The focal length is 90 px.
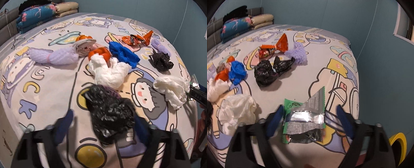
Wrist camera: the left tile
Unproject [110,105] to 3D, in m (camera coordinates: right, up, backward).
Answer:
(0.009, -0.025, -0.097)

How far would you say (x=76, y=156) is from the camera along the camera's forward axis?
8.5 cm

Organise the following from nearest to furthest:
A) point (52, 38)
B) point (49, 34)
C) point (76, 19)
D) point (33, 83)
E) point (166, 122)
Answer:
point (166, 122)
point (33, 83)
point (52, 38)
point (49, 34)
point (76, 19)

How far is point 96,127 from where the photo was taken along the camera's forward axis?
3.71 inches

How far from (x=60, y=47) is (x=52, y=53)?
10.6cm

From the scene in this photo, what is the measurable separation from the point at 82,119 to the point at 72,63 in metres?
0.141

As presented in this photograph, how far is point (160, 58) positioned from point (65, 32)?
438mm

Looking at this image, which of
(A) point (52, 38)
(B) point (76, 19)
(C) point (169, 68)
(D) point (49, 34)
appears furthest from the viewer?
(B) point (76, 19)

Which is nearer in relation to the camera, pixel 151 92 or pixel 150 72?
pixel 151 92

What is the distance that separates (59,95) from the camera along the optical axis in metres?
0.145

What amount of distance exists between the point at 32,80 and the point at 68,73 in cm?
9.7

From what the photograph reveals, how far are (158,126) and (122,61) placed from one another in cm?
17.3

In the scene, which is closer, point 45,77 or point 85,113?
point 85,113

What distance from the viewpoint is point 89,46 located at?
226 millimetres

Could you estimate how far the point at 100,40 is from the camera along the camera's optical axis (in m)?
0.306

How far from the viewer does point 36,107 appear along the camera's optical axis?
121 millimetres

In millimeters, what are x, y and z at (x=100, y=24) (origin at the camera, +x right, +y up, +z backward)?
(-17, 385, -458)

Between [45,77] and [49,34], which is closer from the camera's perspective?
[45,77]

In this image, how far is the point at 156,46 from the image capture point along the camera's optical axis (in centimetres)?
30.7

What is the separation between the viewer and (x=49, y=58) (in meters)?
0.176

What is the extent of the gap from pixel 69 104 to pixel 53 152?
10.2 cm

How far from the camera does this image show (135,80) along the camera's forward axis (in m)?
0.188

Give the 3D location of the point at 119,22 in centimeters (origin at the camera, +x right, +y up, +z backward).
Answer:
(12.9, 48.7, -54.0)
